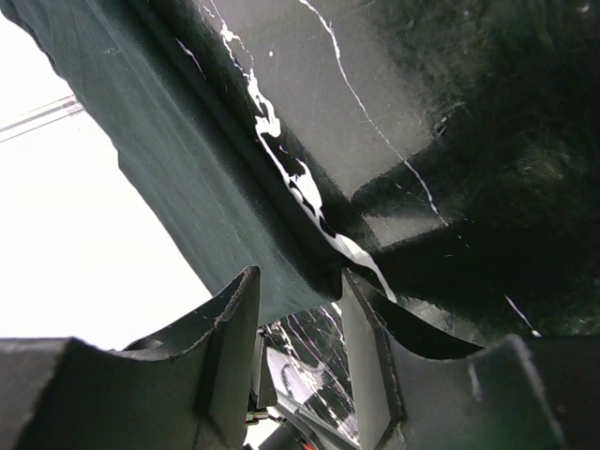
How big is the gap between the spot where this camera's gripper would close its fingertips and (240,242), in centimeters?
6.8

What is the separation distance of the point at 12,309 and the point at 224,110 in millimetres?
807

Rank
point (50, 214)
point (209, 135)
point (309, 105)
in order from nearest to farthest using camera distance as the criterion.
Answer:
point (309, 105) → point (209, 135) → point (50, 214)

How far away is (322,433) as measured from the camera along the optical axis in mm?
418

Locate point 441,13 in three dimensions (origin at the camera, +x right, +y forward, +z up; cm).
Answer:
(2.5, 6.5, 3.9)

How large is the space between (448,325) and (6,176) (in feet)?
3.04

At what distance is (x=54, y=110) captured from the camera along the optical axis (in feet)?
2.61

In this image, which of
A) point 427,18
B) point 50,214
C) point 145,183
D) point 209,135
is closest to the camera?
point 427,18

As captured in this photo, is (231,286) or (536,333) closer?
(536,333)

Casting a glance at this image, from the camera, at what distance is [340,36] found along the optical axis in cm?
8.6

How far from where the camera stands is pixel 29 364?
0.03 metres

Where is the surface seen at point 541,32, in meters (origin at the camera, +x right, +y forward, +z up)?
(0.036, 0.055, 0.030)

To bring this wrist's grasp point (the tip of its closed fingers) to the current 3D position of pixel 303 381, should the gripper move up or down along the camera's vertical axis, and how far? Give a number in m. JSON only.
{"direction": "down", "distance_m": 0.125}

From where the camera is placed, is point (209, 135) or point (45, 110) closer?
point (209, 135)

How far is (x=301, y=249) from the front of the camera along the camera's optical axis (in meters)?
0.15

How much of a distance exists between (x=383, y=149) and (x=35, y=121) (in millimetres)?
934

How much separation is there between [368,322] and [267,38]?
0.09 meters

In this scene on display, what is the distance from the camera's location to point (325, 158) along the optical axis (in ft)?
0.39

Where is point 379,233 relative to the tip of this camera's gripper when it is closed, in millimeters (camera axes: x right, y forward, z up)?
(26, -31, 18)

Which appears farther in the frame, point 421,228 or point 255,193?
point 255,193

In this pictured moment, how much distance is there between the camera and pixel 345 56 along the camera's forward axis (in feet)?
0.29

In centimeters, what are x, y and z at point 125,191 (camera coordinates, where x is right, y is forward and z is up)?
(-40.1, 82.0, 8.4)

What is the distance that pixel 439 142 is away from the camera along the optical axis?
0.265 ft

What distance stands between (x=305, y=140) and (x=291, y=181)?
2.7cm

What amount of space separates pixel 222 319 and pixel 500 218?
0.07 meters

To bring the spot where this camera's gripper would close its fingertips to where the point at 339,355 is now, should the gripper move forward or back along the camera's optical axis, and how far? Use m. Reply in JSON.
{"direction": "forward", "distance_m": 0.069}

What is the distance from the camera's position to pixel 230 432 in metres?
0.09
